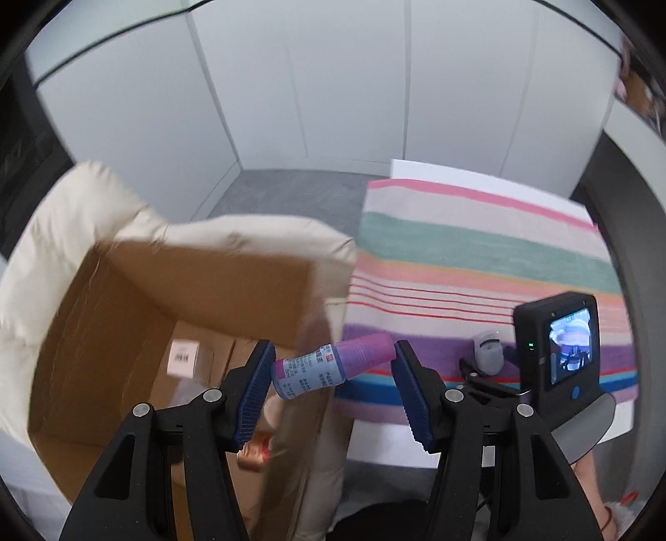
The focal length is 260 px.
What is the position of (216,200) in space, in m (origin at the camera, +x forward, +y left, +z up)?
(1.189, 0.596, 0.419)

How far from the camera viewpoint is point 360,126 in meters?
0.952

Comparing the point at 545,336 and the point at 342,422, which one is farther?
the point at 342,422

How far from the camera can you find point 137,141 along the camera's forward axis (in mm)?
630

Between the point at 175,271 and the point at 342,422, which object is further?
the point at 342,422

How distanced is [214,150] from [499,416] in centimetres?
137.1

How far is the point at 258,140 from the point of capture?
3.708 ft

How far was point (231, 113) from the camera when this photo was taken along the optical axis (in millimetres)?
998

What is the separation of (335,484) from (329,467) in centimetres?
3.0

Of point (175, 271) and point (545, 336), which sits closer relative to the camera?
point (545, 336)

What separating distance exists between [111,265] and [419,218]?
0.464 meters

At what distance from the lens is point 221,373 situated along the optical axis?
0.330 m

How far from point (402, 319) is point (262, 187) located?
44.66 inches

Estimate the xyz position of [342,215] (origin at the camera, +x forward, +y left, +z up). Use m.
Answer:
(1.040, -0.049, 0.273)

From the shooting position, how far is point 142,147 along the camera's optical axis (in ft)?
2.162

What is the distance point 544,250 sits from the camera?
0.340 m

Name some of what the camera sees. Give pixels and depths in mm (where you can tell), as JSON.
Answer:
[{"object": "cream cushion", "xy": [63, 233]}, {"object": "tin", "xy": [255, 454], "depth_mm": 265}, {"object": "purple-capped bottle", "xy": [331, 366], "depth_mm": 107}, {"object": "cardboard box", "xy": [83, 333]}]

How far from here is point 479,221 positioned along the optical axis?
38.3cm
